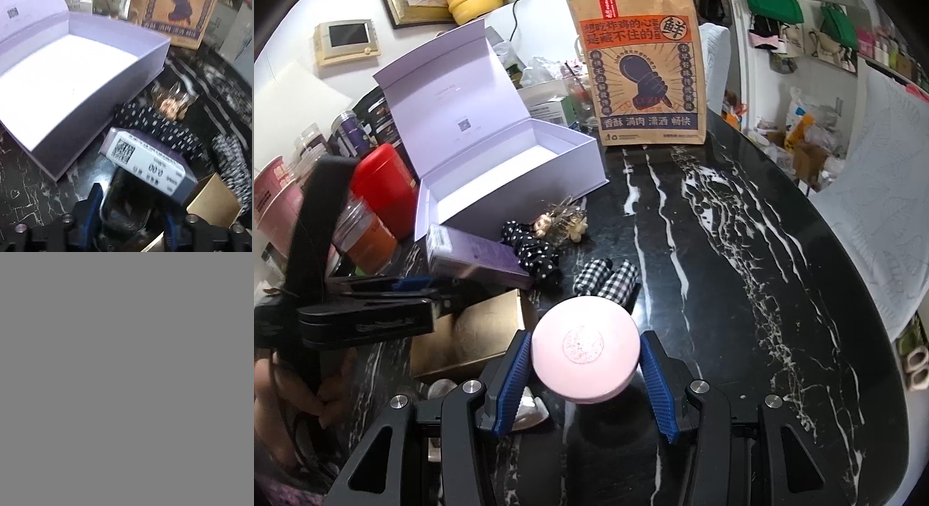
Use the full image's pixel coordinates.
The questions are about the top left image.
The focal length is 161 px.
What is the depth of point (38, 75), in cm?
19.5
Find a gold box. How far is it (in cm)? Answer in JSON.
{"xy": [215, 199], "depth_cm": 10.8}
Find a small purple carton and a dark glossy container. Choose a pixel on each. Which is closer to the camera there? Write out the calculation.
Small purple carton: pixel (149, 163), depth ≈ 7.7 cm
Dark glossy container: pixel (126, 205), depth ≈ 9.9 cm
Comparison: 7.7 < 9.9
Closer: small purple carton
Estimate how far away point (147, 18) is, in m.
0.225
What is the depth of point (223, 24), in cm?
131.0
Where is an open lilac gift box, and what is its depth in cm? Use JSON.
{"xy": [76, 147], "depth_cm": 14.1}
